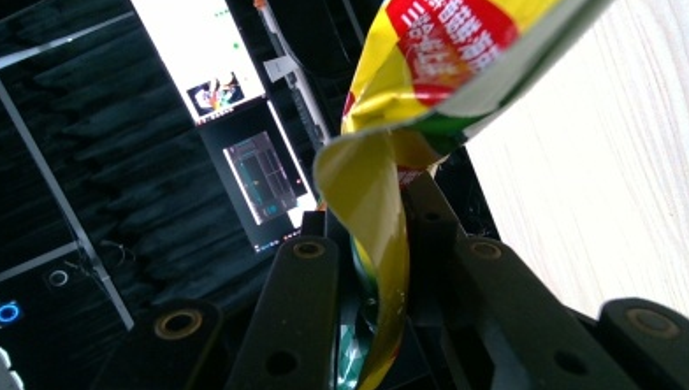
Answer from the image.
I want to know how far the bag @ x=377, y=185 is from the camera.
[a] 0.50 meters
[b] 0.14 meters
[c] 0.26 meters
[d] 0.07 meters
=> d
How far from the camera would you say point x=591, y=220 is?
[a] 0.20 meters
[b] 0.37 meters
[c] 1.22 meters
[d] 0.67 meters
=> b
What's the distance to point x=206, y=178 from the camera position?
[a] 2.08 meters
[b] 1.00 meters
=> a
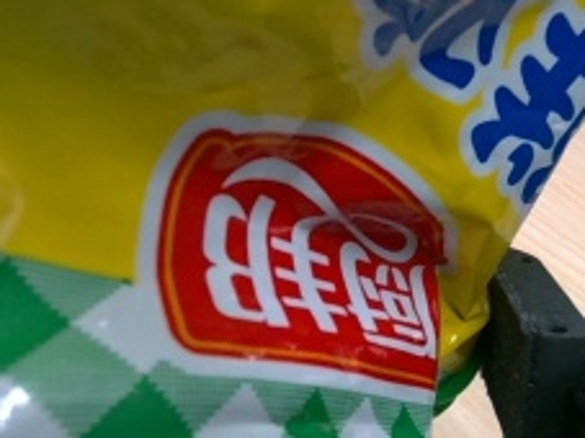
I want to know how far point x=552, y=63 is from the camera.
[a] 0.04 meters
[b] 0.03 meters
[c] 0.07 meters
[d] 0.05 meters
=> c
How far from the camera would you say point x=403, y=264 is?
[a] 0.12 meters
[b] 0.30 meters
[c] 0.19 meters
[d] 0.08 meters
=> d
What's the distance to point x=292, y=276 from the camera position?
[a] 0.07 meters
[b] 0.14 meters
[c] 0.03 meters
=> a
